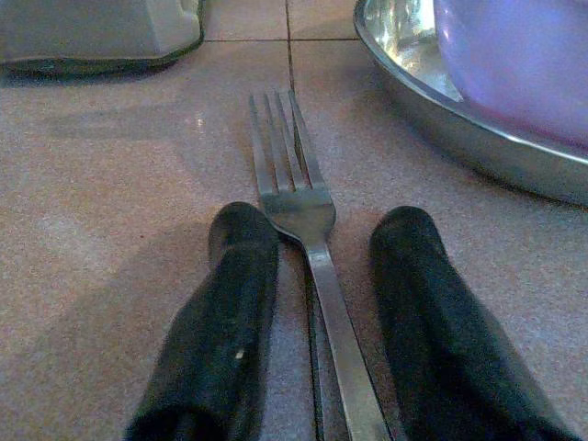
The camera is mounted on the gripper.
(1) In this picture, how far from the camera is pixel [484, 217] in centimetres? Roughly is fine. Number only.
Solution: 12
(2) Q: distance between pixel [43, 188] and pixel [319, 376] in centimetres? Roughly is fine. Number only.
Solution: 11
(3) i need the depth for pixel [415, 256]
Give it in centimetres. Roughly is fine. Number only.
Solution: 8
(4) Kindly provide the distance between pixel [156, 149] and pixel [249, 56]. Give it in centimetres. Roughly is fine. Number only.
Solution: 8
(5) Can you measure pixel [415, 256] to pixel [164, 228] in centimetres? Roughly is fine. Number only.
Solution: 8
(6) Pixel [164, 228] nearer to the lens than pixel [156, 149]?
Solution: yes
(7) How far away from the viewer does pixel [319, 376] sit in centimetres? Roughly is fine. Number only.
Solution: 8
